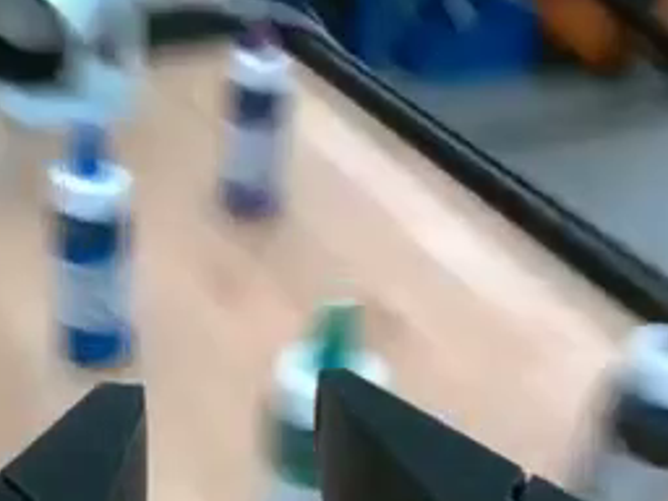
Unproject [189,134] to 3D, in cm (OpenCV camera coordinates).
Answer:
(-9.7, -7.7, 55.6)

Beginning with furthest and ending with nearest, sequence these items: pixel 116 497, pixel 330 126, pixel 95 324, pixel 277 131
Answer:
pixel 330 126
pixel 277 131
pixel 95 324
pixel 116 497

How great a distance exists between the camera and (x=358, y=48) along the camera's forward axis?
2.436 metres

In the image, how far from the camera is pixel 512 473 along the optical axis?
0.080 metres

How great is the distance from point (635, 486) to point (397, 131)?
1.054 ft

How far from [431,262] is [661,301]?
0.106m

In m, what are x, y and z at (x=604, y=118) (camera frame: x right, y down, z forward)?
(0.703, -0.355, 2.480)

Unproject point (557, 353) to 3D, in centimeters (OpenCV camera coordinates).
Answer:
(9.8, 4.7, 41.5)

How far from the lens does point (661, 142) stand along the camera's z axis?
2.388 metres

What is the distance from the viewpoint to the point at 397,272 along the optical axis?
45.3 centimetres

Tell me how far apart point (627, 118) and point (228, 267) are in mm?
2242

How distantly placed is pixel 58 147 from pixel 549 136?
6.429 ft

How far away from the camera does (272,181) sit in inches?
18.65

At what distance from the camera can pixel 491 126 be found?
7.760 feet

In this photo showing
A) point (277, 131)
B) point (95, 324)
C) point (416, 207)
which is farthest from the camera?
point (416, 207)

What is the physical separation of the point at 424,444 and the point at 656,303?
38.0cm

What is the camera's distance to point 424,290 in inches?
17.44

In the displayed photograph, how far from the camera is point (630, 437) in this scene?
30.0 cm

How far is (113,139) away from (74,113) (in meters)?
0.037

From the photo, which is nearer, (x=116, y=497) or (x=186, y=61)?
(x=116, y=497)

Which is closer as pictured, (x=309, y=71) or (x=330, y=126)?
(x=330, y=126)

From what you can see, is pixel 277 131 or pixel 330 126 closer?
pixel 277 131

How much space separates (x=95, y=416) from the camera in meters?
0.086
